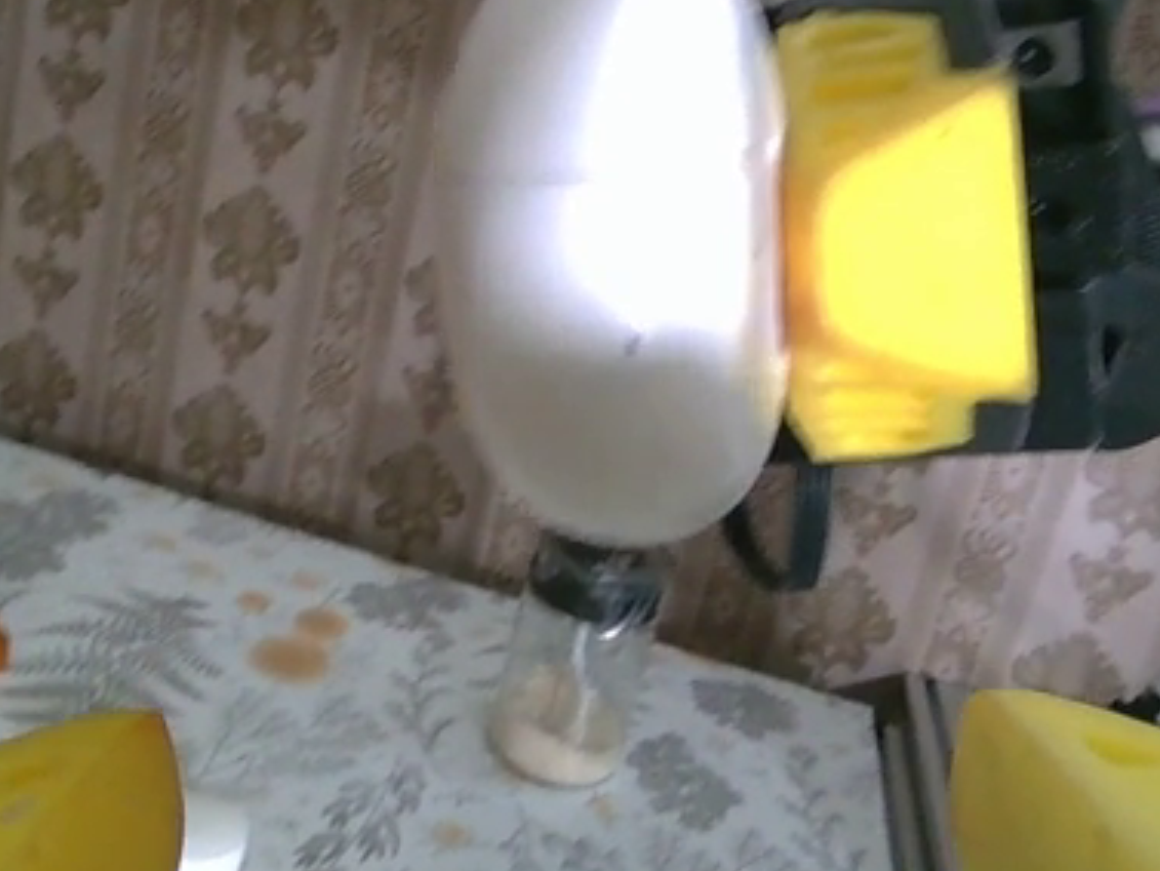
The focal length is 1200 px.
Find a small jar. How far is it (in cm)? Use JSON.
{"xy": [589, 604], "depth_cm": 53.2}
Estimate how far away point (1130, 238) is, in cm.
16.9
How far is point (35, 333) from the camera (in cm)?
82.0
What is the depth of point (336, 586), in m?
0.690
